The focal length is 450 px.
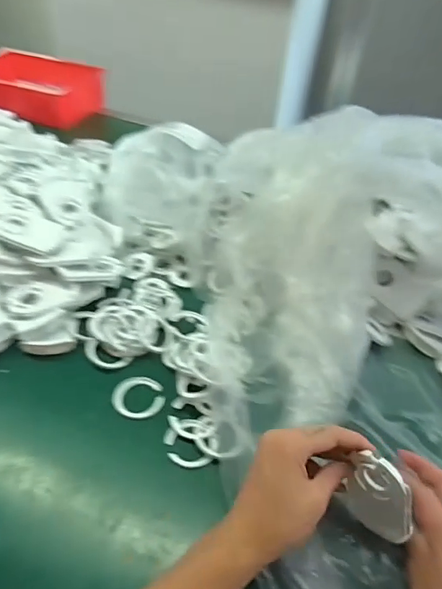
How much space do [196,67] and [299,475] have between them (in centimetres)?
105.3

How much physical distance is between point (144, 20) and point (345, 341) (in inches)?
39.26

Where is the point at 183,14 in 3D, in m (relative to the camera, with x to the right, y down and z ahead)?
(-0.090, -0.679, 1.078)

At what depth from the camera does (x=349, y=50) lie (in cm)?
87.3

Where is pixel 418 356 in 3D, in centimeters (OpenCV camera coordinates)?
(25.7, 8.1, 57.8)

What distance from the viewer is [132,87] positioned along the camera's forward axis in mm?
1140

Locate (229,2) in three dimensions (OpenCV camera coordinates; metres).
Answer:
(0.020, -0.704, 1.069)

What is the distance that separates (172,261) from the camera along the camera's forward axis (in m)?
0.674

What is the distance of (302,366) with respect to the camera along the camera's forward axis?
0.470 m

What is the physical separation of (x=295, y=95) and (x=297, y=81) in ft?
0.153

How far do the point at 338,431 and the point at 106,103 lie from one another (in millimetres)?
1087

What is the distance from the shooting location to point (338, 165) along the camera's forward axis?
0.513m

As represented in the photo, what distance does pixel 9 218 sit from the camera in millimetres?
583

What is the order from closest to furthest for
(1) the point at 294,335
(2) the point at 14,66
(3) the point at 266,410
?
1. (3) the point at 266,410
2. (1) the point at 294,335
3. (2) the point at 14,66

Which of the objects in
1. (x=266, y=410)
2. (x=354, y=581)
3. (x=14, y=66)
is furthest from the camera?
(x=14, y=66)

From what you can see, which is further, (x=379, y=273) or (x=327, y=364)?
(x=379, y=273)

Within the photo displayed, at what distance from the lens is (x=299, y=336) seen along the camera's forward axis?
528mm

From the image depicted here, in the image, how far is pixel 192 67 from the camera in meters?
1.116

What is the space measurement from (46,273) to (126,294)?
10.6 centimetres

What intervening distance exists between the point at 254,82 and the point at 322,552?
104.2 centimetres

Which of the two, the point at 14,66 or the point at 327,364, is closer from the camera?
the point at 327,364

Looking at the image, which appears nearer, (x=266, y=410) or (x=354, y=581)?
(x=354, y=581)

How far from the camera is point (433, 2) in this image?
155.7cm
